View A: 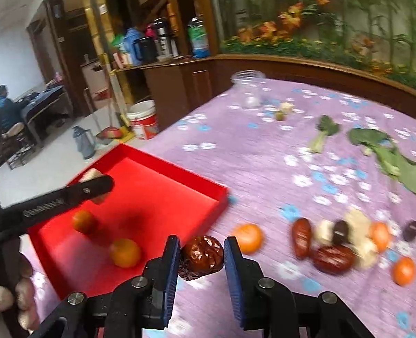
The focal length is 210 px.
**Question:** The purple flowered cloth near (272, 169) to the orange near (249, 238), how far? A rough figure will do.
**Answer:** About 146 mm.

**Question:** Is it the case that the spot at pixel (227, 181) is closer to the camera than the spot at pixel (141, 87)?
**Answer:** Yes.

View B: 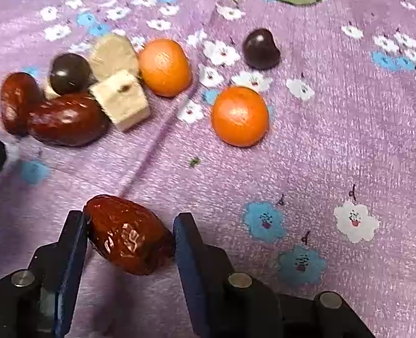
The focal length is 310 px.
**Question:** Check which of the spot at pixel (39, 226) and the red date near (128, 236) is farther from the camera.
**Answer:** The spot at pixel (39, 226).

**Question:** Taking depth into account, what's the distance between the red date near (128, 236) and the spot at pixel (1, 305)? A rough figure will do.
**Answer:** About 56 mm.

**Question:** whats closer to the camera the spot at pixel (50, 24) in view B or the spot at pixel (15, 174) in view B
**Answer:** The spot at pixel (15, 174) in view B.

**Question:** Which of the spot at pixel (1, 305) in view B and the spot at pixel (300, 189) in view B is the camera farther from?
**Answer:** The spot at pixel (300, 189) in view B.

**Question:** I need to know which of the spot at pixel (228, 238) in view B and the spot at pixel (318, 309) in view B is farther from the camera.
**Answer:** The spot at pixel (228, 238) in view B.

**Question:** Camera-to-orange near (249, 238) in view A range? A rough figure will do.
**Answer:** About 212 mm.

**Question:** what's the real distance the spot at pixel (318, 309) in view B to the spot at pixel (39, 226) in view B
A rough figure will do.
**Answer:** About 138 mm.

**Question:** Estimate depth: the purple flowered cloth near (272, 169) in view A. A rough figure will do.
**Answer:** About 325 mm.

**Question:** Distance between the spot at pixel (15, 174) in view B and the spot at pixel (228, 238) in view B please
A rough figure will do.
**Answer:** About 130 mm.

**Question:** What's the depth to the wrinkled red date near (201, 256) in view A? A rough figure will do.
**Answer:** About 108 mm.

